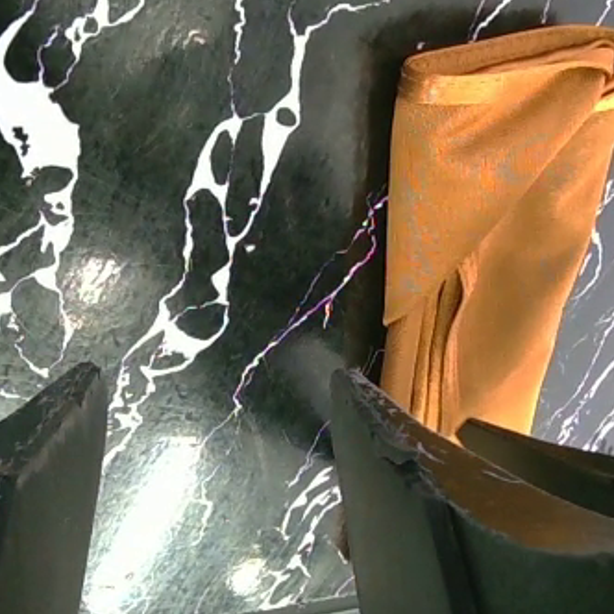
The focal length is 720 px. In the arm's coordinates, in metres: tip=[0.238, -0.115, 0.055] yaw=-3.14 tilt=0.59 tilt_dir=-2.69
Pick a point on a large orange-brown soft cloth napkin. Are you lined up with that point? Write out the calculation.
Large orange-brown soft cloth napkin: at (511, 122)
Where the gripper would land: (126, 268)
Error right in the picture ≈ 0.105 m
Error up in the picture ≈ 0.027 m
Picture right, in the arm's axes = (cos(yaw), sin(yaw)) = (cos(-3.14), sin(-3.14)) = (-1.000, -0.002)
Picture up, in the arm's axes = (-sin(yaw), cos(yaw)) = (0.002, -1.000)
Move = error right · picture right + error up · picture up = 0.105 · (-1.000, -0.002) + 0.027 · (0.002, -1.000) = (-0.105, -0.027) m
Target = tip + move = (0.238, -0.115) + (-0.105, -0.027) = (0.133, -0.142) m
Length of the move = √((-0.105)² + (-0.027)²) = 0.108 m
Lined up (within 0.02 m)? 0.108 ≥ 0.02, so no
